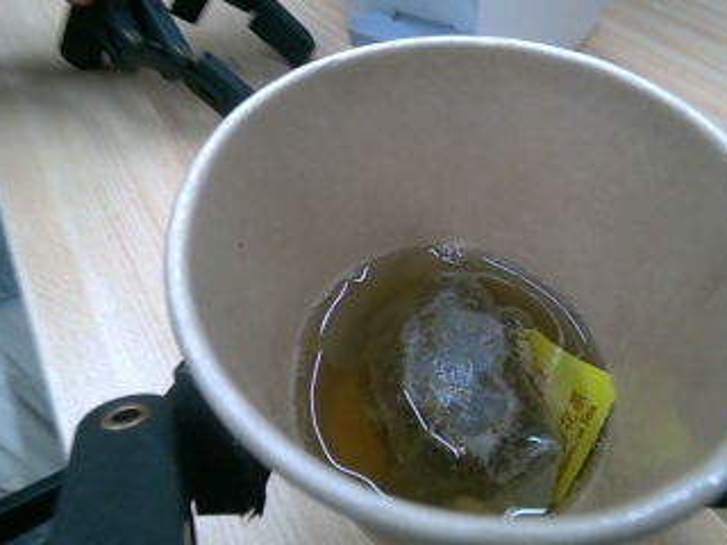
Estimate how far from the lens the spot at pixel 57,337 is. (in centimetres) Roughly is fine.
19 centimetres
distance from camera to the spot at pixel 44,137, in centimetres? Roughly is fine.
28 centimetres
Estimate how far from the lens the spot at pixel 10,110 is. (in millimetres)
296 millimetres
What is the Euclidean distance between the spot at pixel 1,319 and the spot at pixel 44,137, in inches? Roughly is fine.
4 inches
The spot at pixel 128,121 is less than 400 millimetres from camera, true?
Yes
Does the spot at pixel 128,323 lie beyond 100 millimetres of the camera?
Yes
